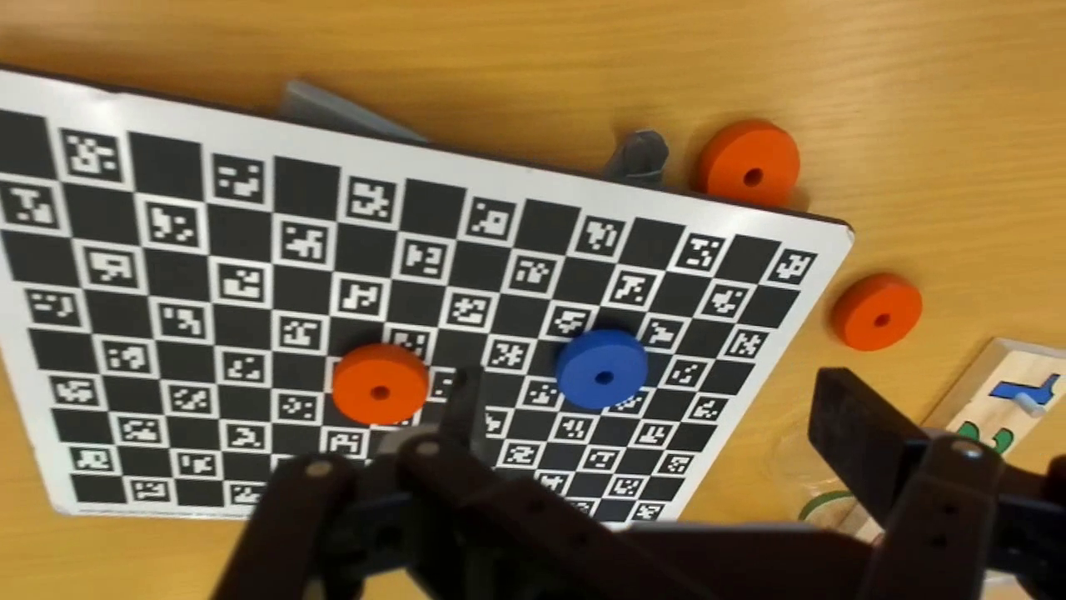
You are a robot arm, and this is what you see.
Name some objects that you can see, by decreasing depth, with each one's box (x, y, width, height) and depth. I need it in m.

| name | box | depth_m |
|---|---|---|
| orange round disc | [831, 273, 91, 78] | 0.269 |
| blue round disc | [555, 330, 93, 79] | 0.245 |
| orange round disc | [333, 344, 96, 81] | 0.235 |
| orange round disc | [697, 120, 103, 87] | 0.221 |
| dark gray plastic piece | [604, 130, 66, 55] | 0.216 |
| checkerboard calibration board | [0, 71, 852, 453] | 0.210 |

